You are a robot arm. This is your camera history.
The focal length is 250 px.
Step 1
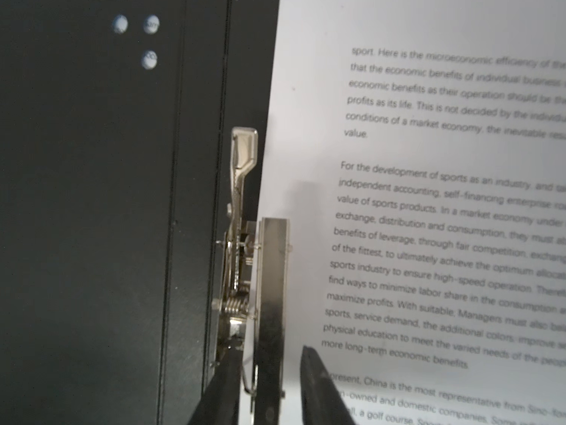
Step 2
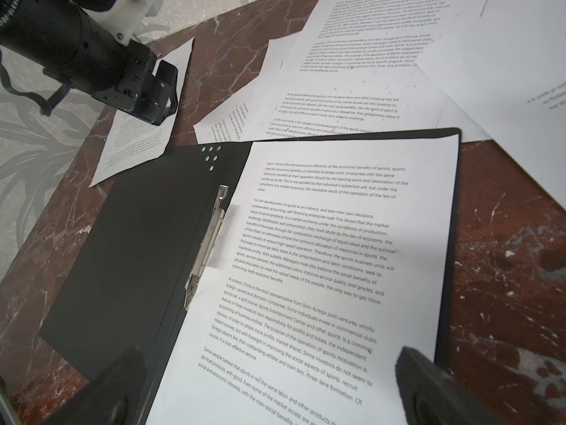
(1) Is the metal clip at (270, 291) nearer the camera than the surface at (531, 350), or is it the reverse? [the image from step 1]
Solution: The metal clip at (270, 291).
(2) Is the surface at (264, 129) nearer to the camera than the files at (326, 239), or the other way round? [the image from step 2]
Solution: The files at (326, 239).
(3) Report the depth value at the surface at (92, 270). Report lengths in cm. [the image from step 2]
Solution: 36.1 centimeters.
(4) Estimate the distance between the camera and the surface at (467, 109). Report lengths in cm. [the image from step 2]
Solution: 22.9 centimeters.
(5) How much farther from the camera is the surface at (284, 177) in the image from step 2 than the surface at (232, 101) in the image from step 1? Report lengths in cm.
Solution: 16.7 centimeters.
